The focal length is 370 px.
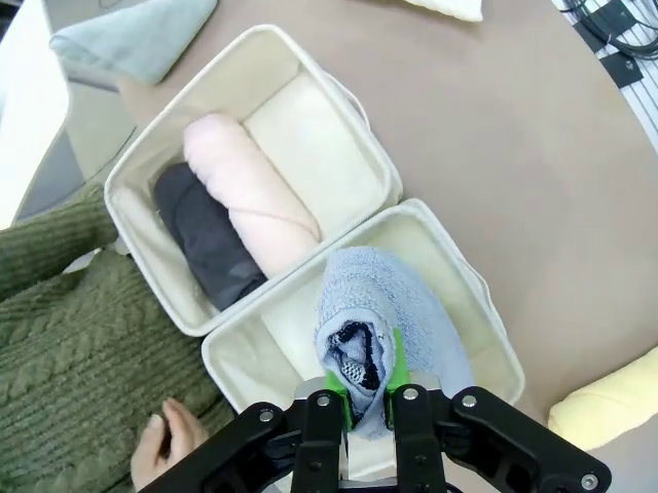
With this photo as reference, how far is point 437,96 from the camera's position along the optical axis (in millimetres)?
422

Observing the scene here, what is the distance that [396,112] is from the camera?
1.415 feet

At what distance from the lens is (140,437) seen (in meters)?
0.366

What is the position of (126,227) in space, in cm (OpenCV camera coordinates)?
(-24.6, -3.4, 43.0)

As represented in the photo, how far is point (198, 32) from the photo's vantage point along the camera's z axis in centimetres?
45.3

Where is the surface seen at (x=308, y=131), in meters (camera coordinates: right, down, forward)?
(-0.015, -0.152, 0.447)

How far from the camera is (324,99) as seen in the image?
44.1 centimetres

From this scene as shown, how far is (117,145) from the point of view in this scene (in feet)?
4.819

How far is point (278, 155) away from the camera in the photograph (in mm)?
456

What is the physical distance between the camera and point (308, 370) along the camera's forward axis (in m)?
0.472

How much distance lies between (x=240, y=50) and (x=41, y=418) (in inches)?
18.16

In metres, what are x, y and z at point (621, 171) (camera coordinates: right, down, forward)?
(0.420, -0.117, 0.392)

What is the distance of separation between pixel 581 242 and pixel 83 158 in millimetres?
1893

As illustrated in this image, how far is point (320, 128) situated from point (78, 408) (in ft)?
1.457

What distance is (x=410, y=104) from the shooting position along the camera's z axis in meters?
0.428

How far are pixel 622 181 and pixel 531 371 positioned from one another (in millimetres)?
298

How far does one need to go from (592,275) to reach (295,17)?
21.05 inches

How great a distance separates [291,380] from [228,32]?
486 millimetres
